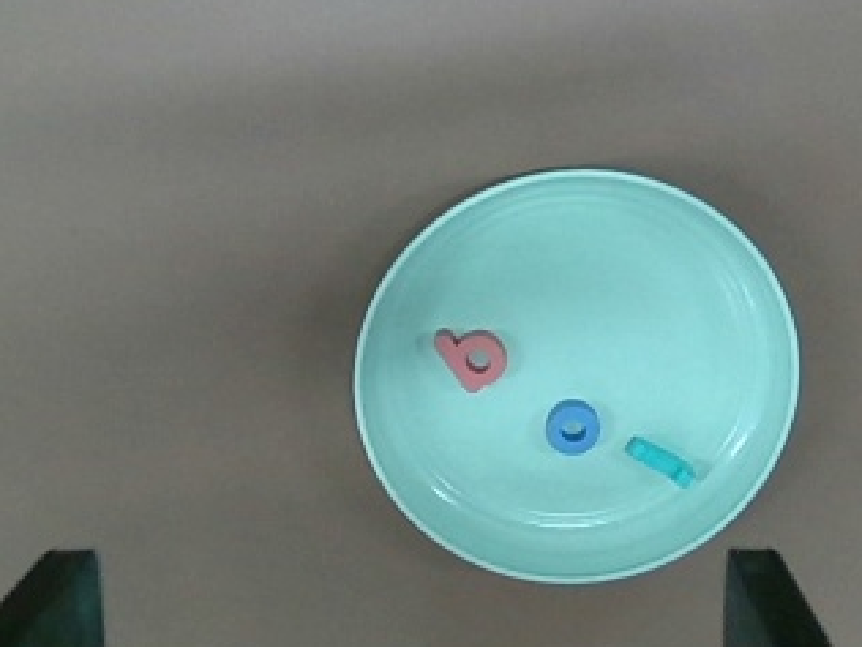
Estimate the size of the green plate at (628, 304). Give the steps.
Physical span ≈ 19.7 cm
Edges: (355, 376), (797, 376)
Span in pixels = 797 - 355 = 442 px
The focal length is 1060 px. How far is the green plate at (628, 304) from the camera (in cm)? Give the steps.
Depth = focal length * physical span / span in pixels = 1060 * 19.7 / 442 = 47.2 cm
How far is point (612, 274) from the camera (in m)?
0.477
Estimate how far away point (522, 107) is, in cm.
46.4
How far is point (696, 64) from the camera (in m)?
0.462
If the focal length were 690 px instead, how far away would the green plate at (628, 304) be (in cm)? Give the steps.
Depth = focal length * physical span / span in pixels = 690 * 19.7 / 442 = 30.8 cm
